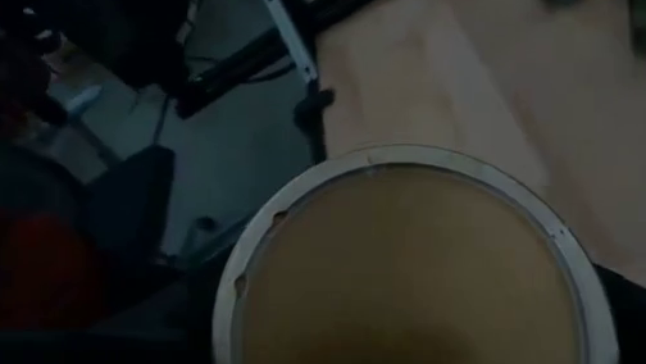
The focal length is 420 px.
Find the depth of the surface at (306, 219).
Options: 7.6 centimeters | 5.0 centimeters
7.6 centimeters
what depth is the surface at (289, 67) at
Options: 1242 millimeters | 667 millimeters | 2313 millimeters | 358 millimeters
667 millimeters
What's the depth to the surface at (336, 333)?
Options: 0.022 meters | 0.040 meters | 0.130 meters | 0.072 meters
0.072 meters
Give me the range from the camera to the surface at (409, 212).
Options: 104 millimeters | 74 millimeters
74 millimeters
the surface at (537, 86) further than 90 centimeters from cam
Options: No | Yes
No
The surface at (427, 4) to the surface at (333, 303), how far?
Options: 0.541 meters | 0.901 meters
0.541 meters
